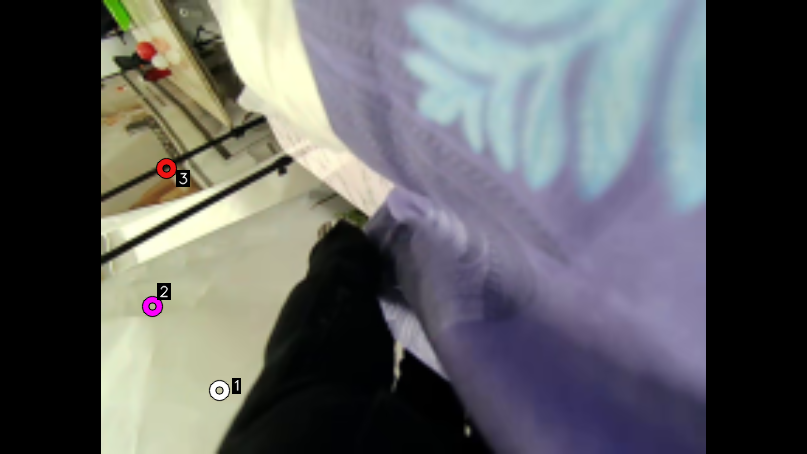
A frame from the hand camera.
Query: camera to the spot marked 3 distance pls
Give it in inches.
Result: 48.6in.
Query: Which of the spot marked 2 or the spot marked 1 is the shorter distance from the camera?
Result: The spot marked 1.
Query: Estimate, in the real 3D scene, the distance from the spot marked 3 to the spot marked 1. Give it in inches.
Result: 42.1in.
